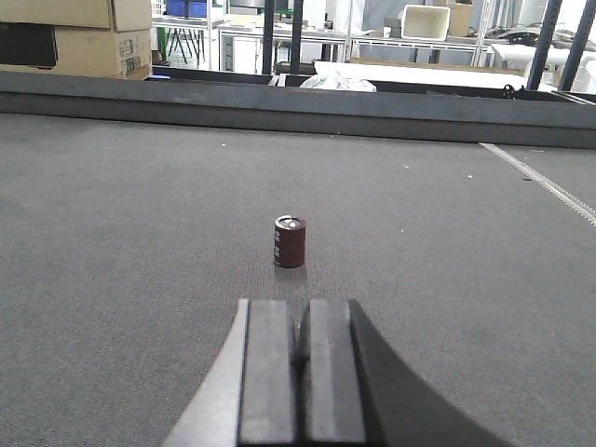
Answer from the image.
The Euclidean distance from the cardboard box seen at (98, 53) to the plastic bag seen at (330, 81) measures 894 mm.
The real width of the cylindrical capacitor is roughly 28 mm.
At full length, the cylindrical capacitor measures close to 48 mm.
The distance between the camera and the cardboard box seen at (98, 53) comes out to 863 mm.
